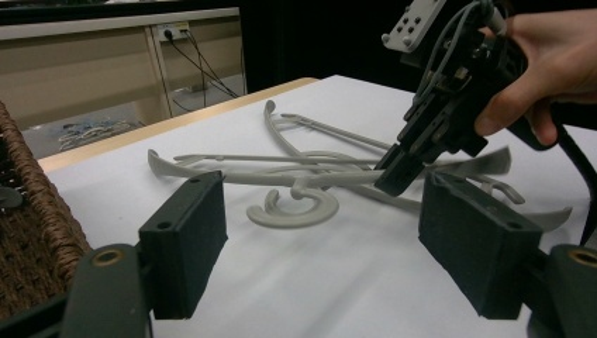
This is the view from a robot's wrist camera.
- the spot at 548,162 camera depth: 38.3 centimeters
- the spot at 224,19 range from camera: 163.3 centimeters
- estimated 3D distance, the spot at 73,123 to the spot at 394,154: 229.8 centimeters
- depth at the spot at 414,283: 23.6 centimeters
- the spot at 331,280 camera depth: 24.0 centimeters
